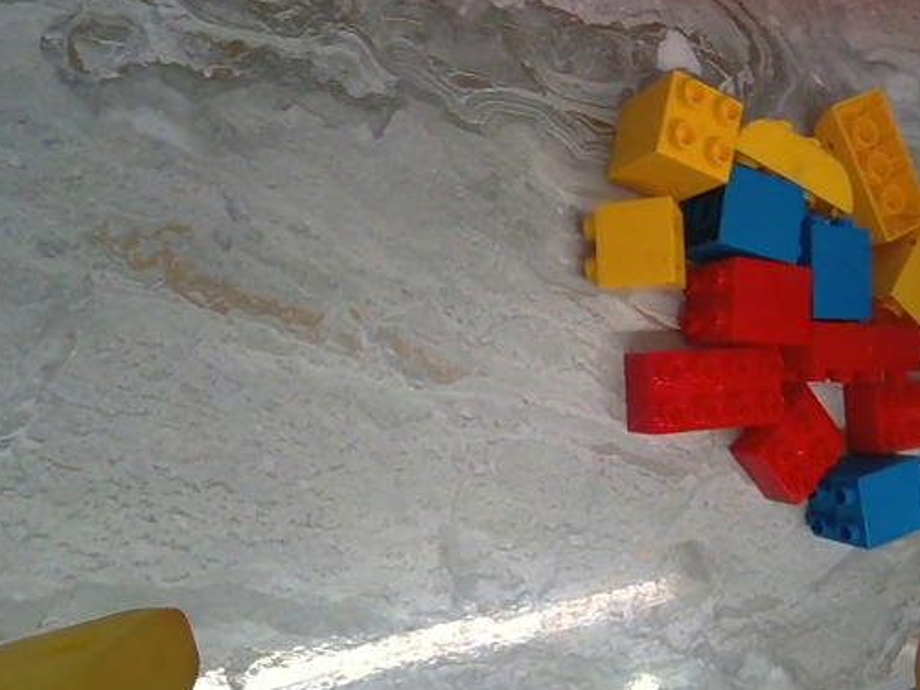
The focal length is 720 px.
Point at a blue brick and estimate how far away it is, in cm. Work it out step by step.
Position in the image: (867, 503)
Edge pixels: (867, 457), (867, 547)
Apparent size = 547 - 457 = 90 px
Real size ≈ 3.9 cm
Depth = focal length × real size / apparent size = 720 × 3.9 / 90 = 31.2 cm
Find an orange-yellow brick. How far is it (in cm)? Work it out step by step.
Position in the image: (637, 236)
Edge pixels: (595, 242), (683, 242)
Apparent size = 683 - 595 = 88 px
Real size ≈ 3.3 cm
Depth = focal length × real size / apparent size = 720 × 3.3 / 88 = 27.0 cm
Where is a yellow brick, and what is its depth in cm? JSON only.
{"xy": [678, 126], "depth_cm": 25.1}
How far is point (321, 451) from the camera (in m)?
0.243
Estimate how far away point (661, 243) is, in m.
0.263
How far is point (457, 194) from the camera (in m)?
0.262
